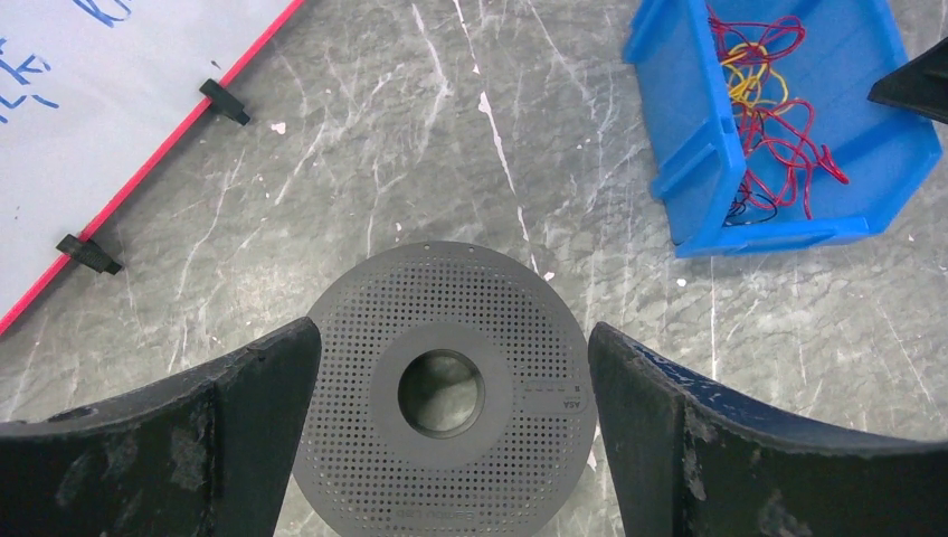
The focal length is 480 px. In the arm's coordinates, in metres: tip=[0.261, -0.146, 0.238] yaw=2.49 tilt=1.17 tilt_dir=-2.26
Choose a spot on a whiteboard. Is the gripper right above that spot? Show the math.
Whiteboard: pixel (110, 62)
Going straight down, the gripper lands at: (437, 377)
Offset right in the image ≈ -0.232 m
Offset up in the image ≈ 0.203 m
Image right, in the arm's axes = (cos(yaw), sin(yaw)) = (cos(2.49), sin(2.49)) = (-0.795, 0.606)
Image up, in the arm's axes = (-sin(yaw), cos(yaw)) = (-0.606, -0.795)
Move = offset right × image right + offset up × image up = -0.232 × (-0.795, 0.606) + 0.203 × (-0.606, -0.795) = (0.061, -0.302) m
New position = tip + move = (0.261, -0.146) + (0.061, -0.302) = (0.322, -0.448) m
Distance to move = √(0.061² + (-0.302)²) = 0.308 m
Lined up (within 0.02 m)? 0.308 ≥ 0.02, so no
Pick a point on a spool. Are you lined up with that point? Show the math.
Spool: pixel (445, 442)
Going straight down, the gripper lands at: (437, 377)
Offset right in the image ≈ 0.004 m
Offset up in the image ≈ -0.043 m
Image right, in the arm's axes = (cos(yaw), sin(yaw)) = (cos(2.49), sin(2.49)) = (-0.795, 0.606)
Image up, in the arm's axes = (-sin(yaw), cos(yaw)) = (-0.606, -0.795)
Move = offset right × image right + offset up × image up = 0.004 × (-0.795, 0.606) + (-0.043) × (-0.606, -0.795) = (0.023, 0.037) m
New position = tip + move = (0.261, -0.146) + (0.023, 0.037) = (0.284, -0.109) m
Distance to move = √(0.023² + 0.037²) = 0.044 m
Lined up (within 0.02 m)? 0.044 ≥ 0.02, so no
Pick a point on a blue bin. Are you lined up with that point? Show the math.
Blue bin: pixel (883, 144)
Going straight down, the gripper lands at: (437, 377)
Offset right in the image ≈ 0.317 m
Offset up in the image ≈ 0.163 m
Image right, in the arm's axes = (cos(yaw), sin(yaw)) = (cos(2.49), sin(2.49)) = (-0.795, 0.606)
Image up, in the arm's axes = (-sin(yaw), cos(yaw)) = (-0.606, -0.795)
Move = offset right × image right + offset up × image up = 0.317 × (-0.795, 0.606) + 0.163 × (-0.606, -0.795) = (-0.351, 0.063) m
New position = tip + move = (0.261, -0.146) + (-0.351, 0.063) = (-0.090, -0.083) m
Distance to move = √((-0.351)² + 0.063²) = 0.357 m
Lined up (within 0.02 m)? 0.357 ≥ 0.02, so no
